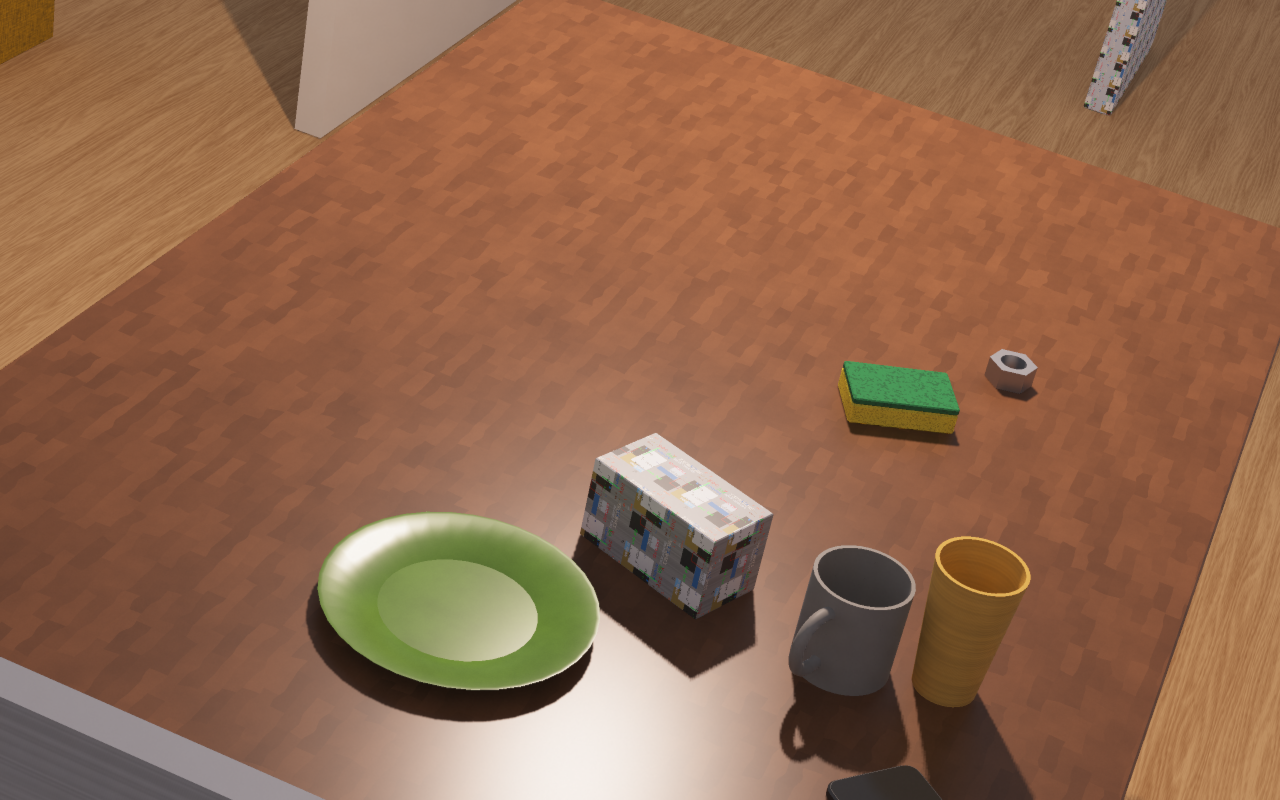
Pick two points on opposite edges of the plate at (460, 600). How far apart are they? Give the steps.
Physical span ≈ 20.4 cm
Endpoints: (319, 572), (597, 628)
Span in pixels = √((597 - 319)² + (628 - 572)²) = 284 px
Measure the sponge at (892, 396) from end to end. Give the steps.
Physical span ≈ 10.3 cm
Endpoints: (839, 390), (957, 404)
Span in pixels = √((957 - 839)² + (404 - 390)²) = 119 px
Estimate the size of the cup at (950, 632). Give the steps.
Physical span ≈ 12.4 cm
Endpoints: (921, 695), (994, 542)
Span in pixels = √((994 - 921)² + (695 - 542)²) = 170 px
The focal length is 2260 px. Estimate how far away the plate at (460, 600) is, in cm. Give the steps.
Distance = focal length × physical span / span in pixels = 2260 × 20.4 / 284 = 162.3 cm
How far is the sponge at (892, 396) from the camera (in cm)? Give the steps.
Distance = focal length × physical span / span in pixels = 2260 × 10.3 / 119 = 195.6 cm
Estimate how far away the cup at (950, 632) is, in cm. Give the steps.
Distance = focal length × physical span / span in pixels = 2260 × 12.4 / 170 = 164.8 cm
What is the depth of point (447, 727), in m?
1.53
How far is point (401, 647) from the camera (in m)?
1.58
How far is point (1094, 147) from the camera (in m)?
4.70
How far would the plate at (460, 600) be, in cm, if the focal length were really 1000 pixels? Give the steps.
Distance = focal length × physical span / span in pixels = 1000 × 20.4 / 284 = 71.8 cm
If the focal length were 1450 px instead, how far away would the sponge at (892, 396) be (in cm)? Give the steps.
Distance = focal length × physical span / span in pixels = 1450 × 10.3 / 119 = 125.5 cm
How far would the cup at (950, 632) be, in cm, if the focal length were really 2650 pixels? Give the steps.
Distance = focal length × physical span / span in pixels = 2650 × 12.4 / 170 = 193.3 cm
